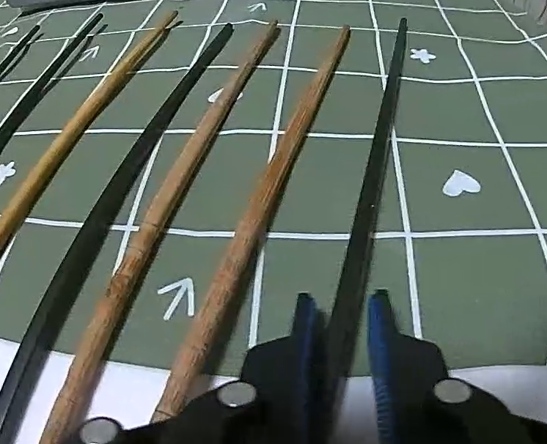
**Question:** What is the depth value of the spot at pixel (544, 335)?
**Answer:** ~0.119 meters.

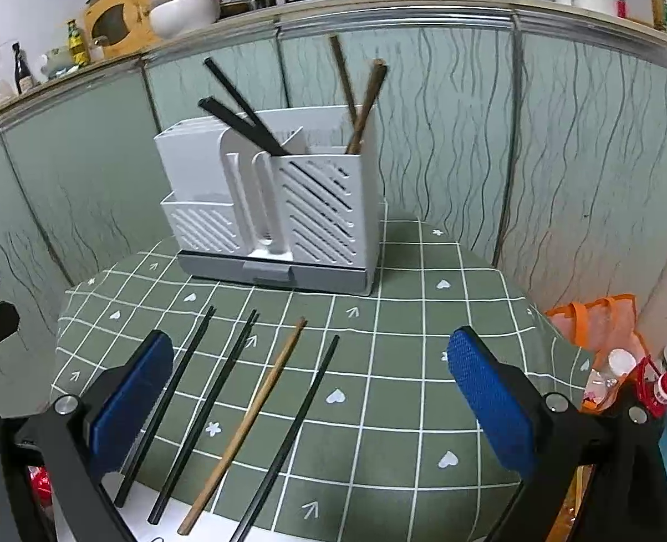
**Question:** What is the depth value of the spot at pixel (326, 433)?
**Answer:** ~0.255 meters.

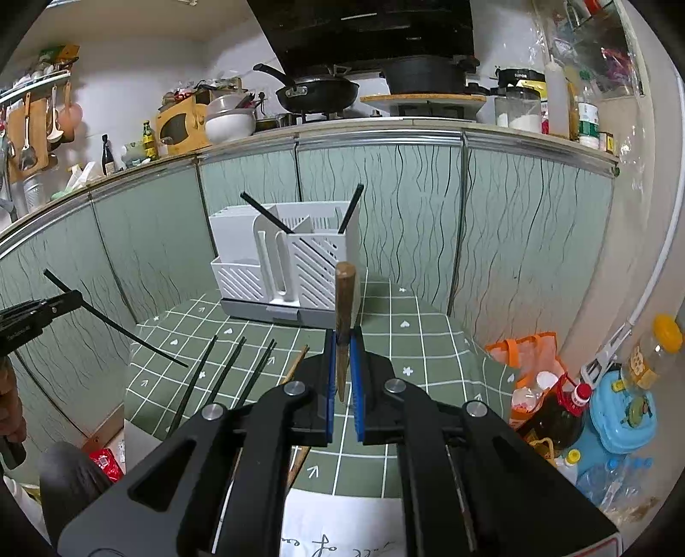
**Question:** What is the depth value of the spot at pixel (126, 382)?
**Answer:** ~0.299 meters.

